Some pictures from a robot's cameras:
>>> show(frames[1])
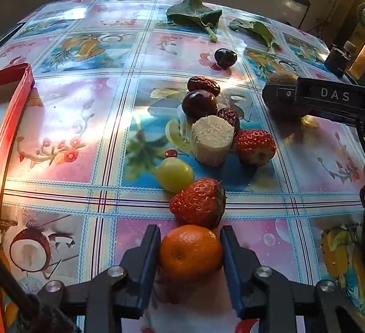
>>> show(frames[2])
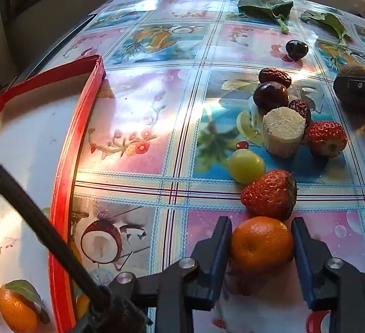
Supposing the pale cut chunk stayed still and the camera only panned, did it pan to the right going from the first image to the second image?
no
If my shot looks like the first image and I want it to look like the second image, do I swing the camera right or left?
left
